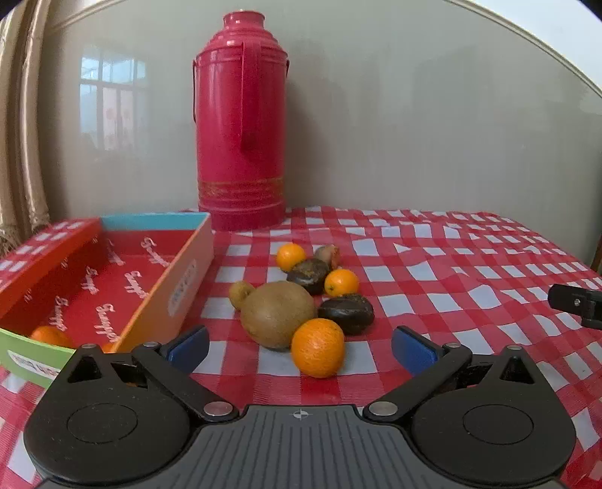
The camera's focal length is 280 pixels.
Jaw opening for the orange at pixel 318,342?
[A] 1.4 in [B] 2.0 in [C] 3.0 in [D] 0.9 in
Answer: [A] 1.4 in
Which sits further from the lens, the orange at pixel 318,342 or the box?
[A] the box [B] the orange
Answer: [A] the box
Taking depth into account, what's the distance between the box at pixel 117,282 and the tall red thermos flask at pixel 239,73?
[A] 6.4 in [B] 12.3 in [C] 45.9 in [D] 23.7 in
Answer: [B] 12.3 in
